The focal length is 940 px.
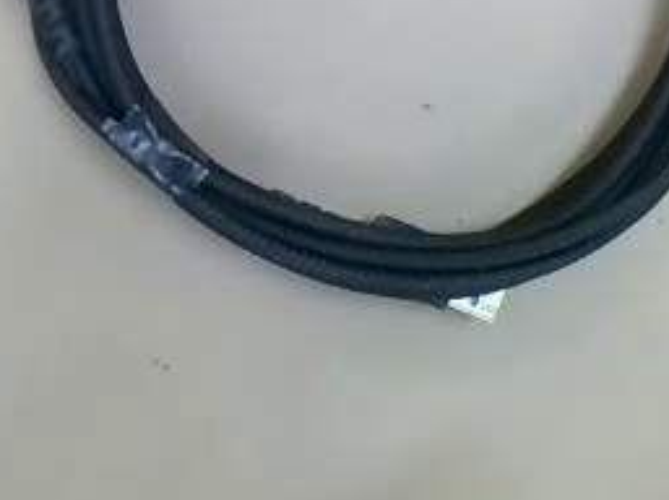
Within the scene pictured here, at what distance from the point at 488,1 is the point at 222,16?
0.192 ft

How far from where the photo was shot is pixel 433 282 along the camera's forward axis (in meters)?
0.205

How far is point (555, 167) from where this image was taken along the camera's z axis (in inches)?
8.48

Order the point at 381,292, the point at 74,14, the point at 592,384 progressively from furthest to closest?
the point at 592,384 → the point at 381,292 → the point at 74,14

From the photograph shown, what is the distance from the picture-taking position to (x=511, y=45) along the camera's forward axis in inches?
8.21

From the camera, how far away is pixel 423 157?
0.211m

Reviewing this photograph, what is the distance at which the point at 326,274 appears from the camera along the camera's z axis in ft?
0.663

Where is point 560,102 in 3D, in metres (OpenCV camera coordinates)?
(0.051, -0.035, 0.212)

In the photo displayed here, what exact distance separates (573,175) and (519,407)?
0.192ft

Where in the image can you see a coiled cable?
(402,14)

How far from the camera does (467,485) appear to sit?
22.9cm

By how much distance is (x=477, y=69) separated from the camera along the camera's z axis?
0.685ft

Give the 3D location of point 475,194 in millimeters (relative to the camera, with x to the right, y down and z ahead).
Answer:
(32, -13, 214)

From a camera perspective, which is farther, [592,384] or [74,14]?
[592,384]

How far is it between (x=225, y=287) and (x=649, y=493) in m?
0.124

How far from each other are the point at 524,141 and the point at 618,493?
9.6 cm

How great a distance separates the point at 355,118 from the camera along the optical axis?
0.208 metres

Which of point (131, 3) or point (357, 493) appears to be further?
point (357, 493)
